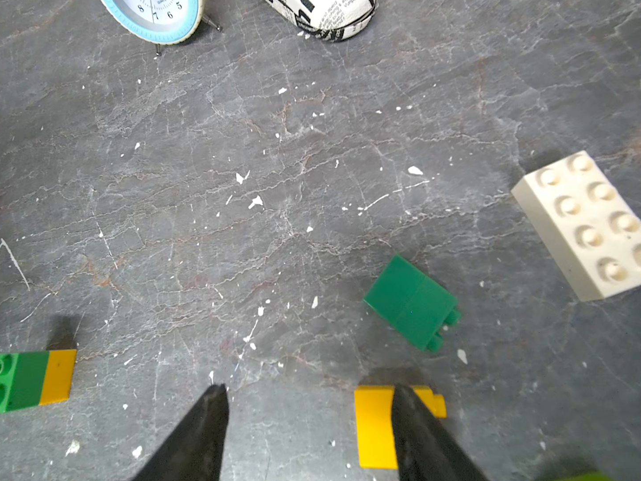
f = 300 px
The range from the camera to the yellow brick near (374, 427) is 14.7 cm.
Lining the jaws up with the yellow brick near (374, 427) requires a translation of 3.0 cm to the right and 5.9 cm down.
